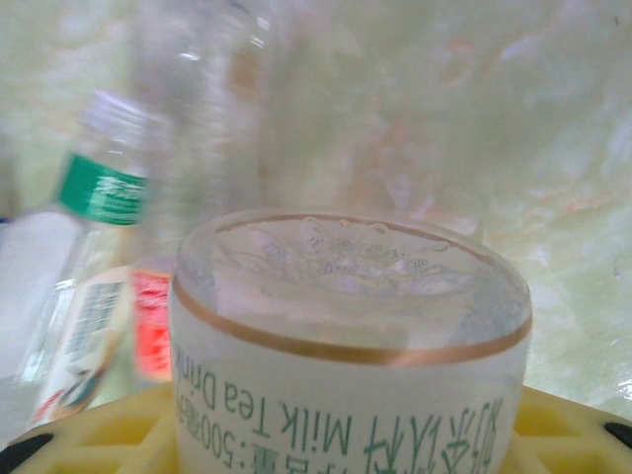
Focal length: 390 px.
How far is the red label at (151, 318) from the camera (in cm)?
16.0
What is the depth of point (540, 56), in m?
0.16
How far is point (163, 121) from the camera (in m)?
0.22
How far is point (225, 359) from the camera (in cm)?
5.3
